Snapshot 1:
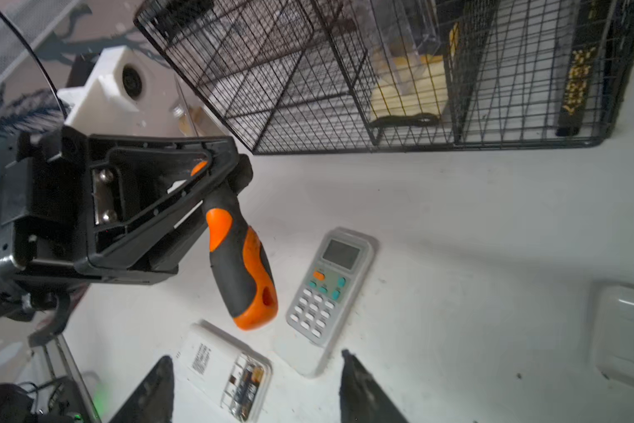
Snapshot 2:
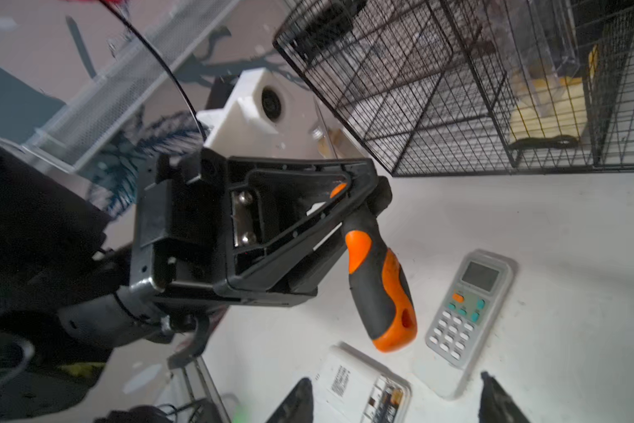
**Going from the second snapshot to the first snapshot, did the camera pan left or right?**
right

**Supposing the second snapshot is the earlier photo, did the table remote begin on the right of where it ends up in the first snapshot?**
yes

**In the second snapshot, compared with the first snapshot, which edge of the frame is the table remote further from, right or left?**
left

